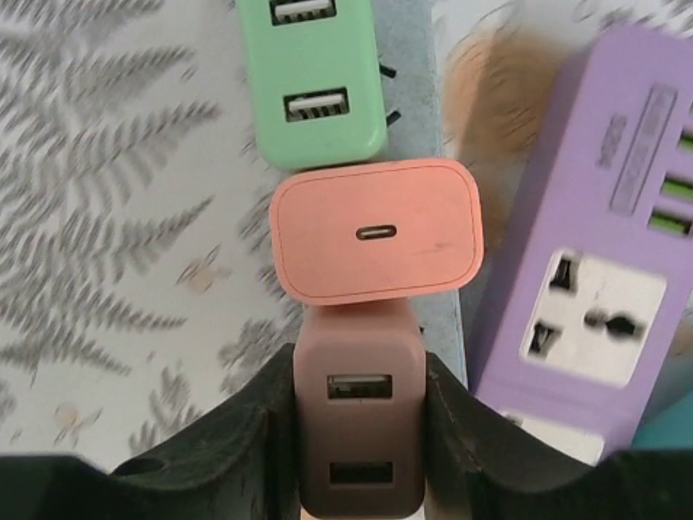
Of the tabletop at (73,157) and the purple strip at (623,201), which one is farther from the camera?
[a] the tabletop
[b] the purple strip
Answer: a
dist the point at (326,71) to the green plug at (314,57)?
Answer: 0.003 m.
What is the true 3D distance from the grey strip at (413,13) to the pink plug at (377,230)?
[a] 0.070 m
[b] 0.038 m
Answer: a
